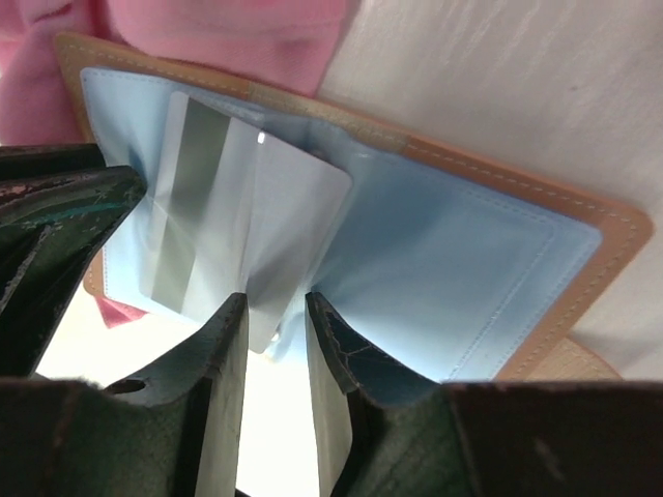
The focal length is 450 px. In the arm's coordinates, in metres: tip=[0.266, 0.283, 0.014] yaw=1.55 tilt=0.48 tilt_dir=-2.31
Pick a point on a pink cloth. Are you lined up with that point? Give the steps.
Pink cloth: pixel (262, 38)
Where the gripper would land: (279, 294)
Gap right in the image: about -0.004 m
Gap up in the image: about 0.080 m
Image right, in the arm's axes = (cos(yaw), sin(yaw)) = (cos(1.55), sin(1.55)) = (0.021, 1.000)
Image up, in the arm's axes = (-sin(yaw), cos(yaw)) = (-1.000, 0.021)
Move = gap right * image right + gap up * image up = -0.004 * (0.021, 1.000) + 0.080 * (-1.000, 0.021) = (-0.080, -0.002) m
Goal = tip + move = (0.266, 0.283) + (-0.080, -0.002) = (0.186, 0.281) m
Distance to move = sqrt((-0.080)^2 + (-0.002)^2) = 0.080 m
Lined up (within 0.02 m)? 0.080 >= 0.02, so no
